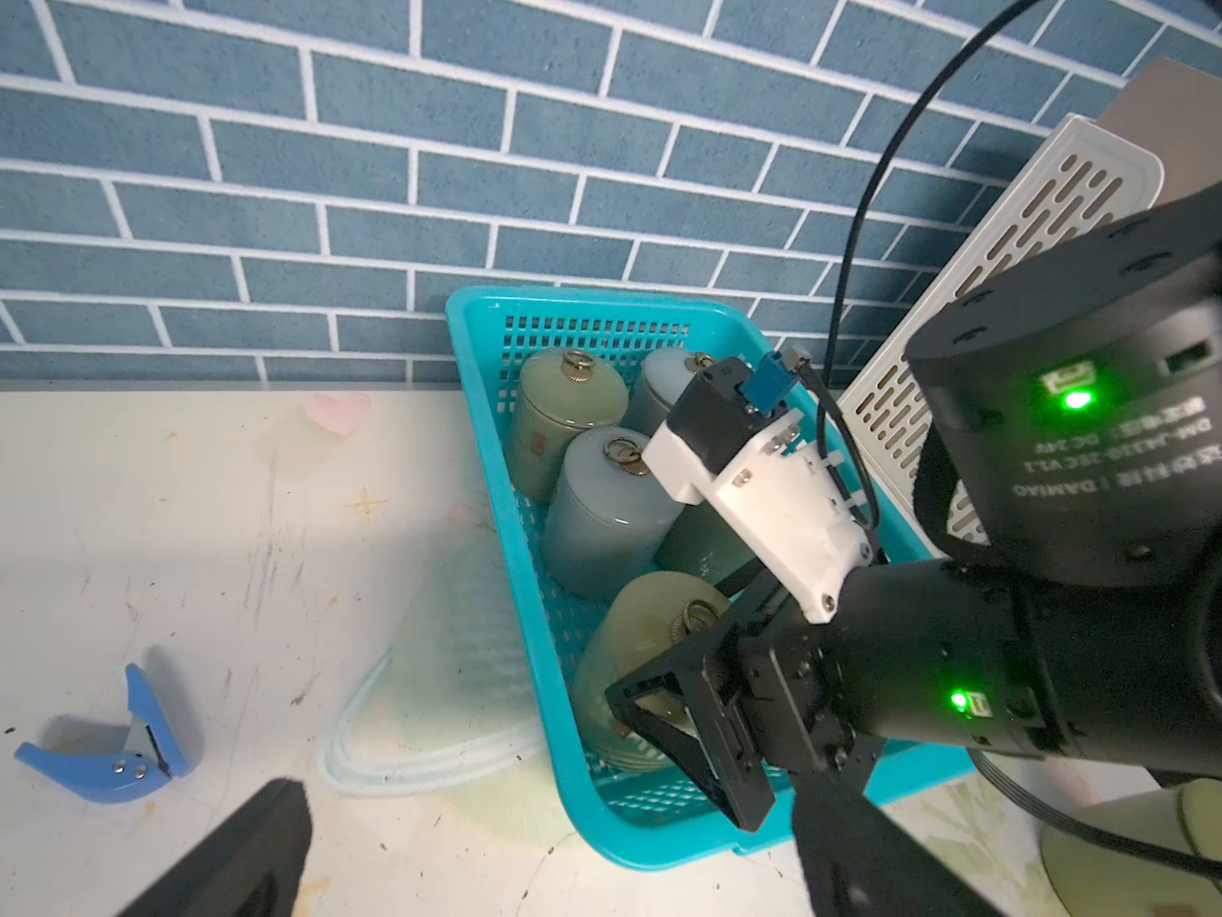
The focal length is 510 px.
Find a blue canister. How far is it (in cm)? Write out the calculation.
Pixel: (609, 517)
Edges: (589, 598), (638, 433)
Span in pixels = √((638 − 589)² + (598 − 433)²) = 172 px
Actual span ≈ 11.2 cm
Distance = focal length × actual span / span in pixels = 510 × 11.2 / 172 = 33.2 cm
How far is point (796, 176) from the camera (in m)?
0.435
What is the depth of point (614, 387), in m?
0.372
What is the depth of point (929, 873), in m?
0.067
